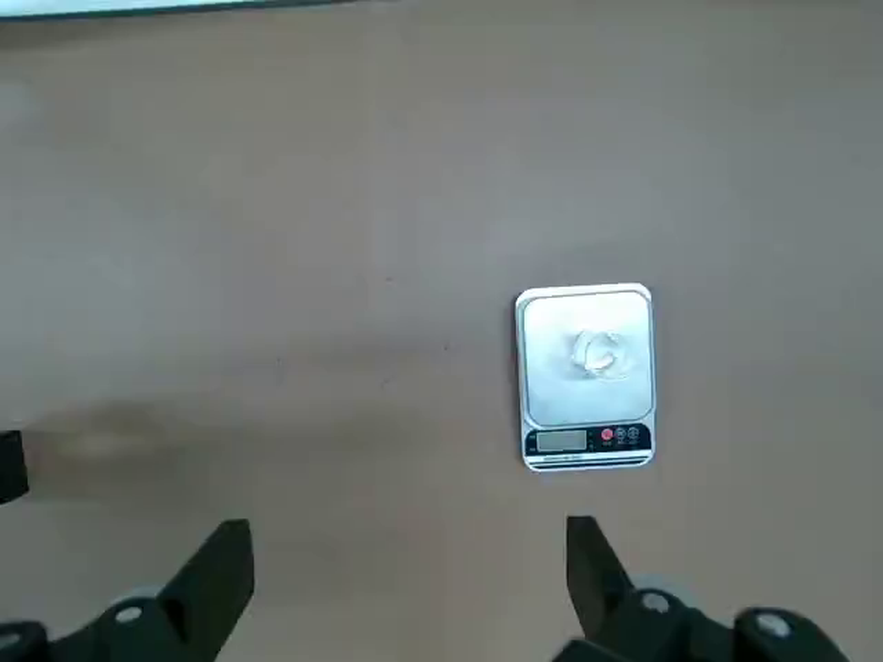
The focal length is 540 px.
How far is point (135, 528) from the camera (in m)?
0.623
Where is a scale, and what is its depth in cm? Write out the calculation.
Position in the image: (587, 375)
Endpoints: (582, 287), (591, 466)
Apparent span = √((591 − 582)² + (466 − 287)²) = 179 px
Actual span ≈ 19.8 cm
Distance = focal length × actual span / apparent span = 540 × 19.8 / 179 = 59.7 cm
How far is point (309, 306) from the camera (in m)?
0.601
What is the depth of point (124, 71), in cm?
58.5
